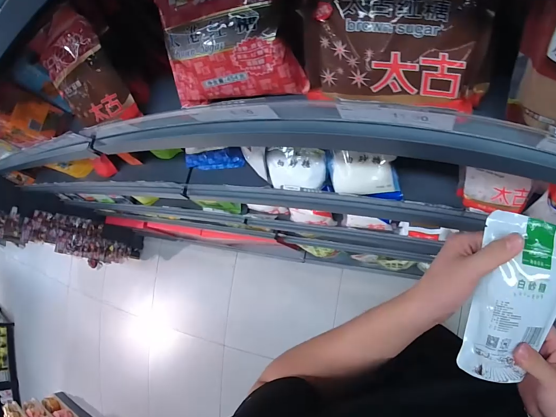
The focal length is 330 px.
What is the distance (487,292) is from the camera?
0.262 metres

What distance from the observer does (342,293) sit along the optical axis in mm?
1556

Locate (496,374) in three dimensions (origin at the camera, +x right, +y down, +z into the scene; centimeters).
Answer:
(22.4, 17.4, 25.1)

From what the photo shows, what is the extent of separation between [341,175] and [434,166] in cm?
15.4

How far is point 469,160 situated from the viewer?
0.895ft

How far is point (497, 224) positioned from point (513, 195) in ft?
0.657

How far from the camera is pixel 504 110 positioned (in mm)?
218

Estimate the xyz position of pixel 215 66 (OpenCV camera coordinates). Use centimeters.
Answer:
(-7.2, -14.2, 30.4)

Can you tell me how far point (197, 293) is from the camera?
73.96 inches

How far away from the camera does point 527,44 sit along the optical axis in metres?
0.150

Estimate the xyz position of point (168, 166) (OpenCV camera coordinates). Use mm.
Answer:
(-266, -107, 745)

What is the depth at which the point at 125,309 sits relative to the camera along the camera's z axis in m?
2.018

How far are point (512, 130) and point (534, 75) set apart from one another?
67mm

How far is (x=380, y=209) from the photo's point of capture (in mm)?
526

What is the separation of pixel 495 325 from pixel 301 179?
384 millimetres

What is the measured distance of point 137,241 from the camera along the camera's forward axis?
6.872ft

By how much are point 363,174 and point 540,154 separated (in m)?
0.307
